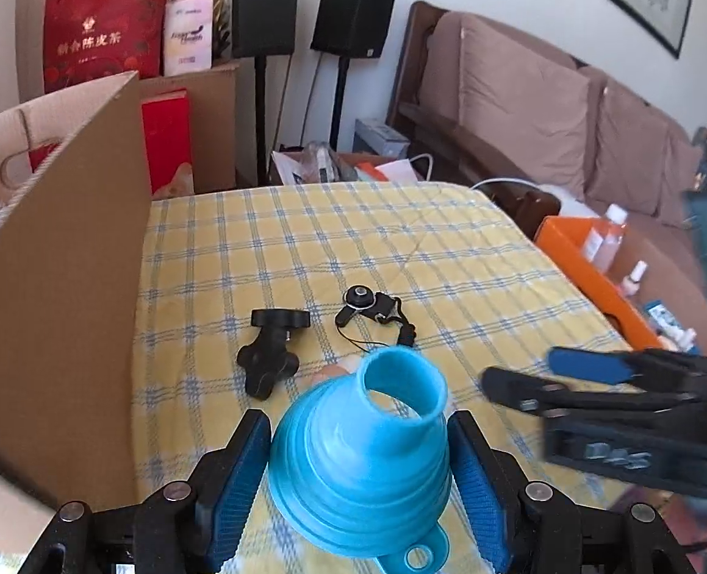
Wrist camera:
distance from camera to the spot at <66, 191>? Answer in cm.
12.0 cm

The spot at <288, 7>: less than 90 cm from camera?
Yes

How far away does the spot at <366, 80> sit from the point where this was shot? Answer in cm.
105.9 cm

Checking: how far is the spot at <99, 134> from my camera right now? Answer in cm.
16.1 cm

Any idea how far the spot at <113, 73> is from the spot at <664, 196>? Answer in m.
2.015 m

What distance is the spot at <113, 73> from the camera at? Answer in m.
0.484 m

